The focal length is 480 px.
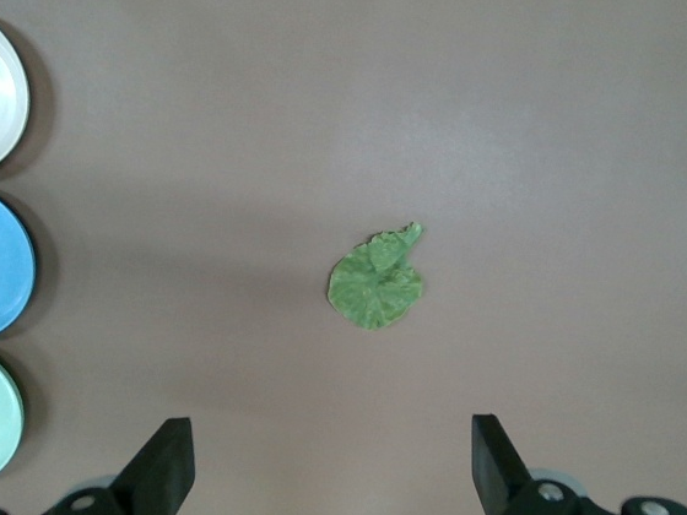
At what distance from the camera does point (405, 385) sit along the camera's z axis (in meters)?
0.618

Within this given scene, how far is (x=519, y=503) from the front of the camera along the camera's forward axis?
101 millimetres

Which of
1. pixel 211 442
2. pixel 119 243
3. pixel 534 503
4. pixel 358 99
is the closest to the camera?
pixel 534 503

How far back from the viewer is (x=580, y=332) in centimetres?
59.8

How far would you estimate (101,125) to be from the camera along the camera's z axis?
1.898 feet

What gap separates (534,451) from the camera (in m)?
0.627

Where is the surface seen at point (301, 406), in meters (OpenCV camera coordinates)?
(-0.055, 0.195, 0.628)

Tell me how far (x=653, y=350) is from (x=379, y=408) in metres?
0.365

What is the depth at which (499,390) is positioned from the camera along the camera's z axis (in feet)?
2.017

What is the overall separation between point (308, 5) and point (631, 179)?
1.451 feet

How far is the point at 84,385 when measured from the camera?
2.078 feet

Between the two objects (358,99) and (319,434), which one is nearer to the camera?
(358,99)

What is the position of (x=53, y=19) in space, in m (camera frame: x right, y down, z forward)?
(-0.338, -0.279, 0.560)

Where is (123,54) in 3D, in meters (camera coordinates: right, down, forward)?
(-0.259, -0.240, 0.564)

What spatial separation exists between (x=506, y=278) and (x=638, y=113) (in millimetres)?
255

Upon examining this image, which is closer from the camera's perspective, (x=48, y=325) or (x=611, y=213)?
(x=611, y=213)

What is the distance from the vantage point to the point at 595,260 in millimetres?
582

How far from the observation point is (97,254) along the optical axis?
60.5 centimetres

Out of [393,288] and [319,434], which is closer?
[393,288]

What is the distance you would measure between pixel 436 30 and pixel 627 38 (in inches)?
8.97

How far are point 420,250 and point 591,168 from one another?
0.765 ft

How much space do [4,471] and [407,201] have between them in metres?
0.644

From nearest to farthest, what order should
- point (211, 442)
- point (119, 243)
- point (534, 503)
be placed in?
point (534, 503)
point (119, 243)
point (211, 442)
